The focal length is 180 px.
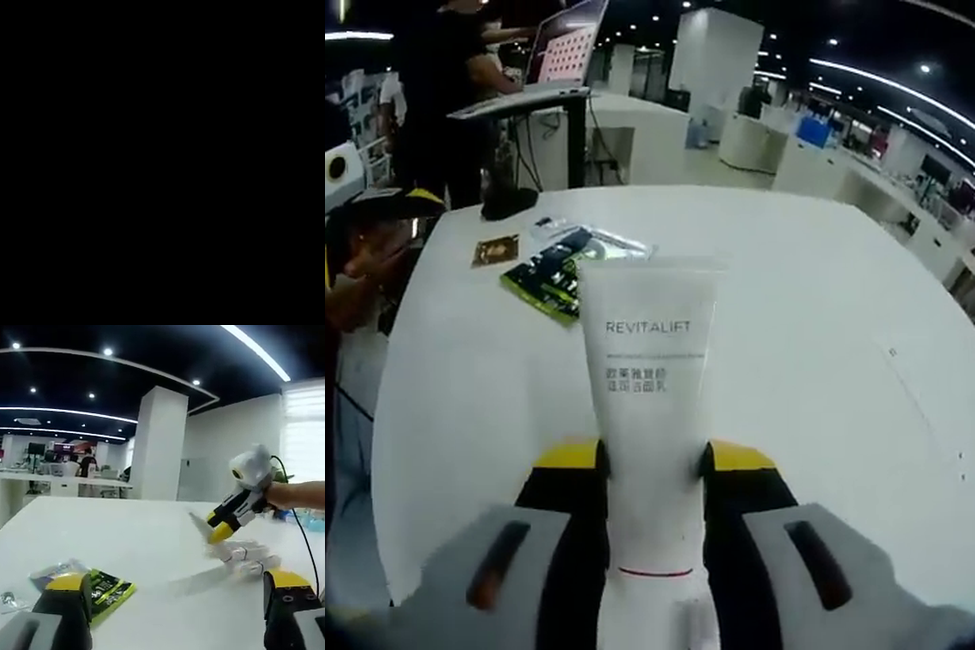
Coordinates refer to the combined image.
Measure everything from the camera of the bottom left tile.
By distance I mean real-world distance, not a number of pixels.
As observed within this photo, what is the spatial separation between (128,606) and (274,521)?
3.232ft

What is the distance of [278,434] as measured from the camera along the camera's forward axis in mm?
2274

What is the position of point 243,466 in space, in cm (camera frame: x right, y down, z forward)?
(14.7, -3.9, 30.4)

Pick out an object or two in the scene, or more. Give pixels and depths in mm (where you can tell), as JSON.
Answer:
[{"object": "green packet", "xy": [107, 588], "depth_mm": 237}, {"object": "table", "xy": [151, 540], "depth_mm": 491}, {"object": "small sachet", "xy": [9, 600]}, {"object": "pale tube", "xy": [197, 522]}]

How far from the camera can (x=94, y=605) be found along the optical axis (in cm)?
19.1

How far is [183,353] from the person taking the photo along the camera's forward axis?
7.139 feet

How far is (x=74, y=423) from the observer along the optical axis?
5.503 meters

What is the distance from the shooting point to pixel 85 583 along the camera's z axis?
0.094 meters

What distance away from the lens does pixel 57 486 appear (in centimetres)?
213.0

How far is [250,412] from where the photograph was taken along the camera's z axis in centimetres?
274.6

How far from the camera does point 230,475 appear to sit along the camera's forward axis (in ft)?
10.056

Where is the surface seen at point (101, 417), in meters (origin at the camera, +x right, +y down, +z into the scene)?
(-1.889, -2.123, 5.073)

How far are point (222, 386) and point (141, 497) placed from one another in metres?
2.522

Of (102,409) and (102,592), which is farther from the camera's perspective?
(102,409)

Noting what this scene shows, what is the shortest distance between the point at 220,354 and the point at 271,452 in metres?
1.674

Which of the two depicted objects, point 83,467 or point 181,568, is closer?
point 181,568

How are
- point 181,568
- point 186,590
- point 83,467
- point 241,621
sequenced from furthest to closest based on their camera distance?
1. point 83,467
2. point 181,568
3. point 186,590
4. point 241,621

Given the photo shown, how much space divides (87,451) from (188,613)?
5.243 m
